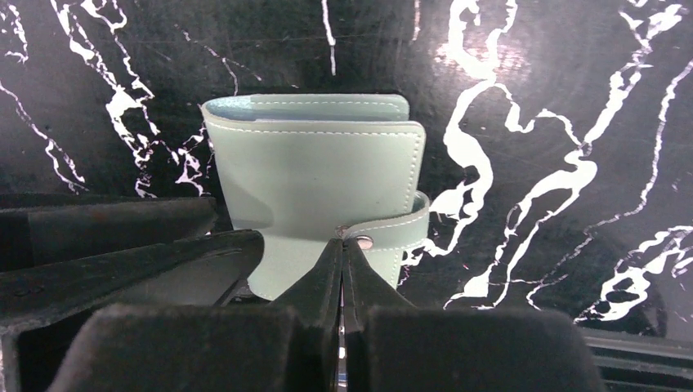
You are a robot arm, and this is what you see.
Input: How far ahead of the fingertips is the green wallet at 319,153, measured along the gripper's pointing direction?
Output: 0.5 inches
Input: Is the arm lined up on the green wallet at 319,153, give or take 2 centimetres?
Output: no
